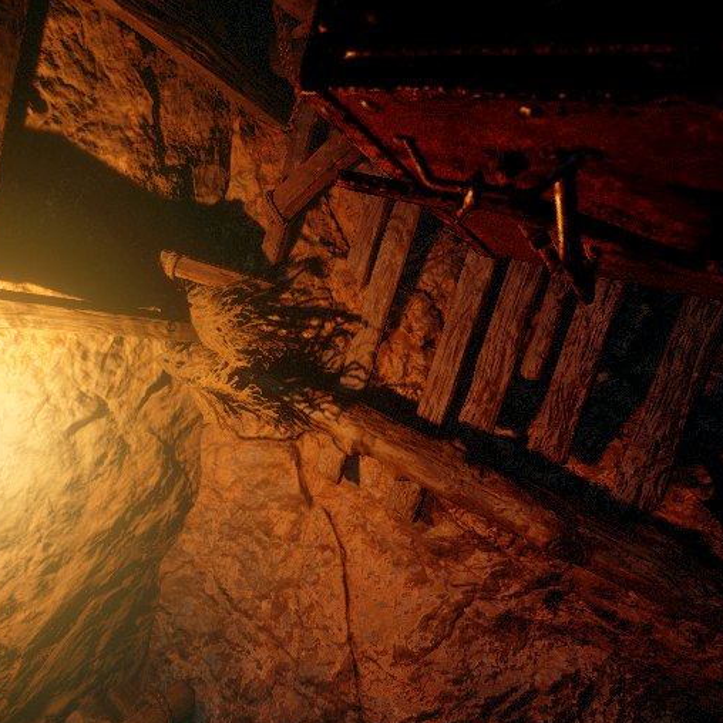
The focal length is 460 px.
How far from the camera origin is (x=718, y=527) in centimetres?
241

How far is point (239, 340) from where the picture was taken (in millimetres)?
3303

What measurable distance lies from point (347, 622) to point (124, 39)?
4.58 metres

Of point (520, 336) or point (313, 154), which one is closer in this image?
point (520, 336)

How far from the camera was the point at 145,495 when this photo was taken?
13.9ft

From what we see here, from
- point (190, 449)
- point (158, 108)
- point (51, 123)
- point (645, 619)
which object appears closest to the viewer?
point (645, 619)

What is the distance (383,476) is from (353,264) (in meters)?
1.72

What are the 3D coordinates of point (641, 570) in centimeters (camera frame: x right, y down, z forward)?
(145, 108, 236)

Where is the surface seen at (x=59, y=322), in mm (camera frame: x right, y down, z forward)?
(-1827, -241, 2782)

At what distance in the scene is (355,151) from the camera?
3.31m

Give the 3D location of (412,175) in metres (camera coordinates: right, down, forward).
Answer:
(0.10, -0.37, 0.90)

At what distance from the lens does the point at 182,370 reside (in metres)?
3.71

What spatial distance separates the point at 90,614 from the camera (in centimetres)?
426

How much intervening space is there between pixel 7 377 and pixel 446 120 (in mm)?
3461

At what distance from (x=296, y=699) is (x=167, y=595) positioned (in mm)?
1774

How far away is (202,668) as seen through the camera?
190 inches

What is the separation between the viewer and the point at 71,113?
2.86 metres

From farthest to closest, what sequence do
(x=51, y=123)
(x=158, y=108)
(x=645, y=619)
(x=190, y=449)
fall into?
(x=190, y=449), (x=158, y=108), (x=51, y=123), (x=645, y=619)

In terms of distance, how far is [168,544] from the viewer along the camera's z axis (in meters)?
4.75

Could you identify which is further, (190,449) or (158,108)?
(190,449)

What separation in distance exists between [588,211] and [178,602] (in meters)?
5.59

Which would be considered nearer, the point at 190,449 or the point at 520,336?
the point at 520,336

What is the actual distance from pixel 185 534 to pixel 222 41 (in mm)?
4446
